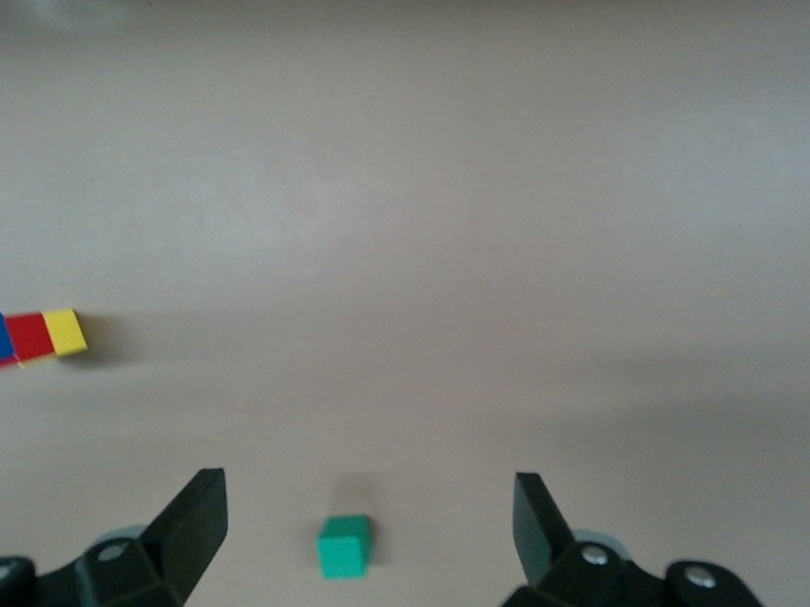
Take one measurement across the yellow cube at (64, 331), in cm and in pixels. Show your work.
Physical size ~ 5.3 cm
Edge pixels: (58, 310), (72, 353)
Apparent size = sqrt((72 - 58)**2 + (353 - 310)**2) = 45 px
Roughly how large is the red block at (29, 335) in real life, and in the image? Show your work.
Physical size ~ 4.7 cm
Edge pixels: (23, 315), (36, 357)
Apparent size = sqrt((36 - 23)**2 + (357 - 315)**2) = 44 px
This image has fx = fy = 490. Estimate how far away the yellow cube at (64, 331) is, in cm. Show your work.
Depth = focal length * physical size / apparent size = 490 * 5.3 / 45 = 57.7 cm
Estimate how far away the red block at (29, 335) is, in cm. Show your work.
Depth = focal length * physical size / apparent size = 490 * 4.7 / 44 = 52.3 cm
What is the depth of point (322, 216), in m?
0.554
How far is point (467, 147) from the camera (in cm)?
53.2
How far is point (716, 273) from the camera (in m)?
0.523
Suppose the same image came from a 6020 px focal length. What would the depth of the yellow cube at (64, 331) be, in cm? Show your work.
Depth = focal length * physical size / apparent size = 6020 * 5.3 / 45 = 709.0 cm
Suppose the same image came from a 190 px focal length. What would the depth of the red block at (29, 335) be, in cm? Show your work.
Depth = focal length * physical size / apparent size = 190 * 4.7 / 44 = 20.3 cm
